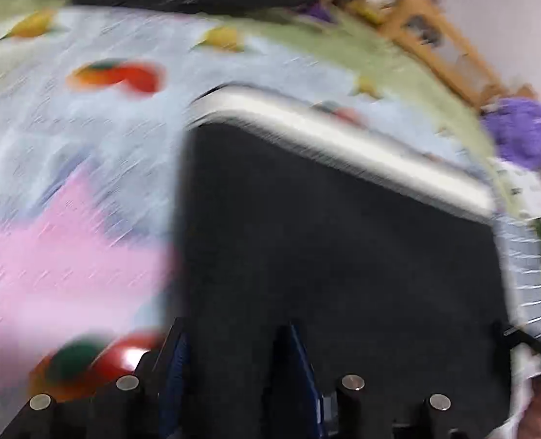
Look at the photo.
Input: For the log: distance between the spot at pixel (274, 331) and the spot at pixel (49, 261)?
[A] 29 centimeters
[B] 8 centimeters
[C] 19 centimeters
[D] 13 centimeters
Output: [D] 13 centimeters
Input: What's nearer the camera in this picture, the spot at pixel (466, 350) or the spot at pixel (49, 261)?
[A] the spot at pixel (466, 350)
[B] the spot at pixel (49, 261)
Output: [B] the spot at pixel (49, 261)
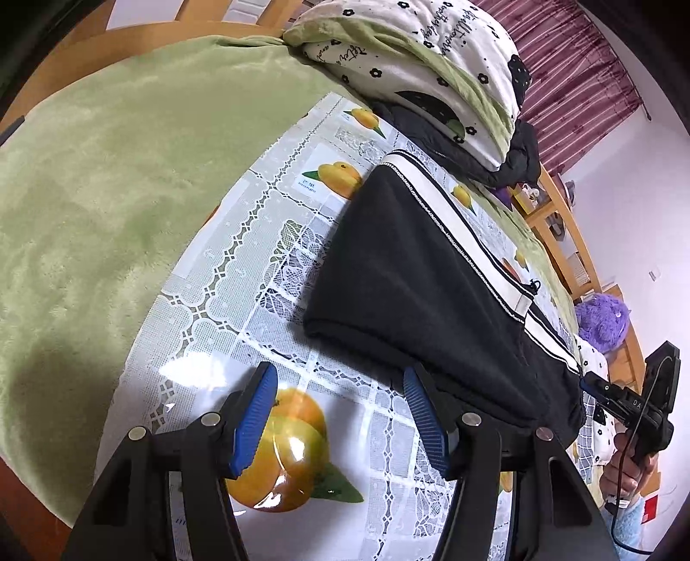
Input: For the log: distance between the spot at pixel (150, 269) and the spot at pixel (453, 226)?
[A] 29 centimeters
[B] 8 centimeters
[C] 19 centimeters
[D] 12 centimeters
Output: [A] 29 centimeters
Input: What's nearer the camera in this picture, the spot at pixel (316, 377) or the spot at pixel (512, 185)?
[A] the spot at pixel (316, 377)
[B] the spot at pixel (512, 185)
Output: [A] the spot at pixel (316, 377)
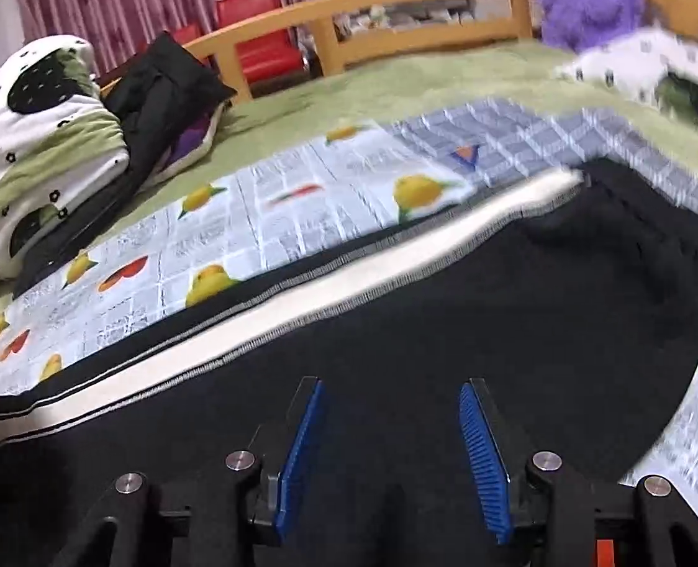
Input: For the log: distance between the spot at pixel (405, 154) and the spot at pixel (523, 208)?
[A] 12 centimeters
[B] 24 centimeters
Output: [B] 24 centimeters
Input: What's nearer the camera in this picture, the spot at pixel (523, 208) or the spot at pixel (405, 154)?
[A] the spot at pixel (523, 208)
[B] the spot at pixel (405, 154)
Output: [A] the spot at pixel (523, 208)
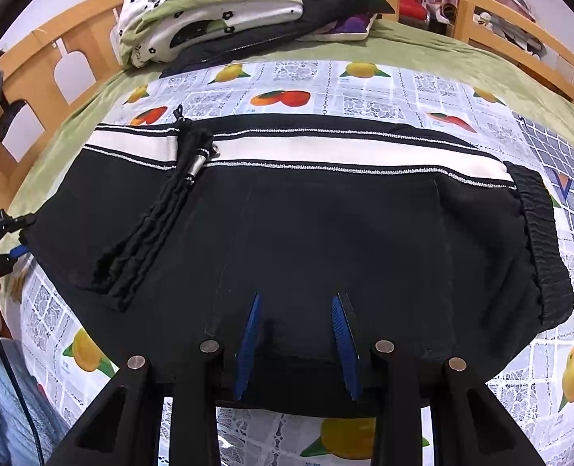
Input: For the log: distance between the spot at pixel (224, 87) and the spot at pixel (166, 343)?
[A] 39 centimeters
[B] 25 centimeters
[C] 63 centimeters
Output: [A] 39 centimeters
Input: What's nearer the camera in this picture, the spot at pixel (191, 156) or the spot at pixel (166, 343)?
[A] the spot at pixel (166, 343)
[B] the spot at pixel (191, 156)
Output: [A] the spot at pixel (166, 343)
